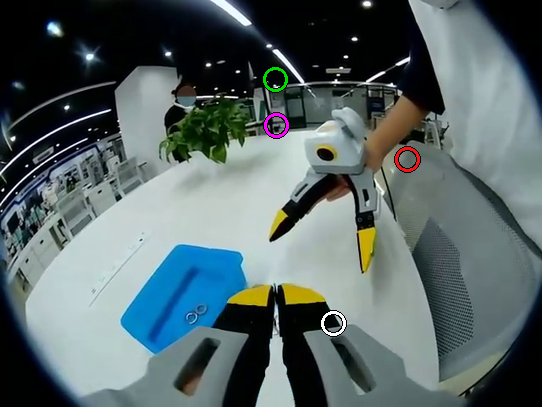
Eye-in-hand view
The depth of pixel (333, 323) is six centimetres.
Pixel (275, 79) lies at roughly four hundred sixty-one centimetres from the camera.
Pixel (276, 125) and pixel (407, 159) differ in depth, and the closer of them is pixel (407, 159).
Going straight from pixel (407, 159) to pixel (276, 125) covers five hundred sixty-four centimetres.
